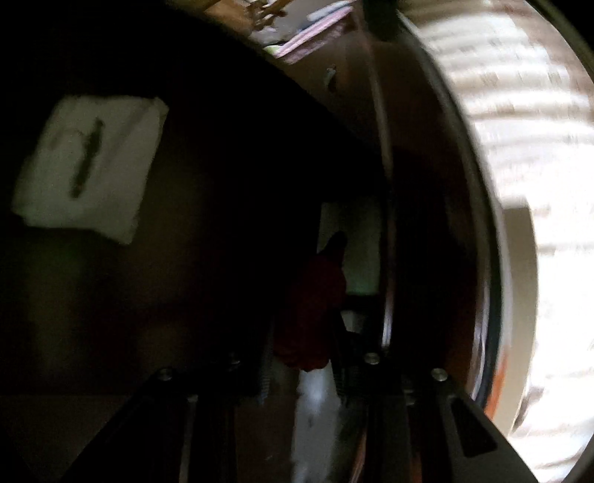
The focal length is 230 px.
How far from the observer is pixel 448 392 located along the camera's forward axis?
5.3 cm

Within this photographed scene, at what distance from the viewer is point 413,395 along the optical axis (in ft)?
0.192

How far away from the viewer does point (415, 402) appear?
5.7cm

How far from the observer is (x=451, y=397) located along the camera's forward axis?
5.1cm

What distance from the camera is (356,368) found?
2.96 inches
